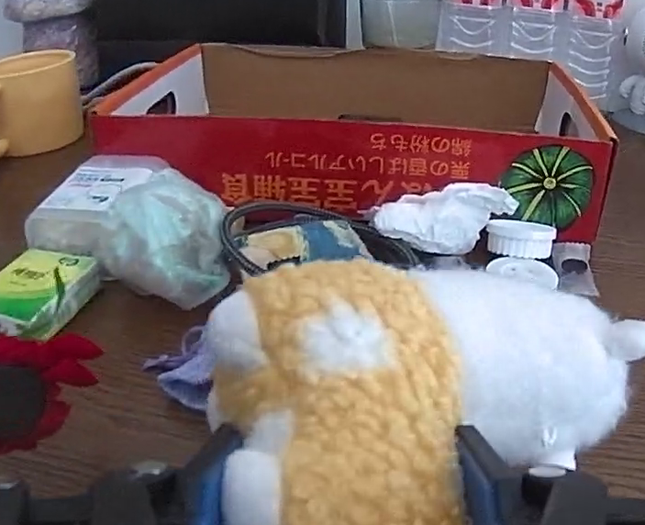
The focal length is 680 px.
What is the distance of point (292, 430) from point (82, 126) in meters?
0.554

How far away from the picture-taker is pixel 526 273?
36.5 centimetres

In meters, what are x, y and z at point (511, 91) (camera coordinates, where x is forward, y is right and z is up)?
(0.583, 0.168, 0.154)

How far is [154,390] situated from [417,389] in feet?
0.623

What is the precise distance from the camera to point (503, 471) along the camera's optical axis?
103mm

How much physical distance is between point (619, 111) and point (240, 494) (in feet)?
2.210

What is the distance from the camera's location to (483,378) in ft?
0.463

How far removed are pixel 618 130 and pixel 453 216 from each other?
1.193 ft

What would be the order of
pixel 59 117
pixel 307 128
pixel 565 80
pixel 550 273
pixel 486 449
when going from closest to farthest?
pixel 486 449
pixel 550 273
pixel 307 128
pixel 565 80
pixel 59 117

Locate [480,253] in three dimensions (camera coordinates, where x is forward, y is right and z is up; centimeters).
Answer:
(39.1, 9.2, 0.5)

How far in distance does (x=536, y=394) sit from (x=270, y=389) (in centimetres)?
5.9

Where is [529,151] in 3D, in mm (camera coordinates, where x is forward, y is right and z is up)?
(384, 121, 65)

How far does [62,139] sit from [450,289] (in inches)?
20.15

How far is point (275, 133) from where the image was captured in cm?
40.9

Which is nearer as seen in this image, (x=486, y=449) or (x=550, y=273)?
(x=486, y=449)

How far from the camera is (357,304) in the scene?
14.2cm

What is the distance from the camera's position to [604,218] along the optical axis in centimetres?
44.8

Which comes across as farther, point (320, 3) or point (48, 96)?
point (320, 3)

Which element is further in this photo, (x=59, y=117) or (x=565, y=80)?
(x=59, y=117)

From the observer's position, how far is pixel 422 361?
0.135m

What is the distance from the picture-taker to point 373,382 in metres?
0.130

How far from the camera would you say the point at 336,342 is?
0.135 m

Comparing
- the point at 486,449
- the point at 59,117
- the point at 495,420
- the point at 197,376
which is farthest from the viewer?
the point at 59,117
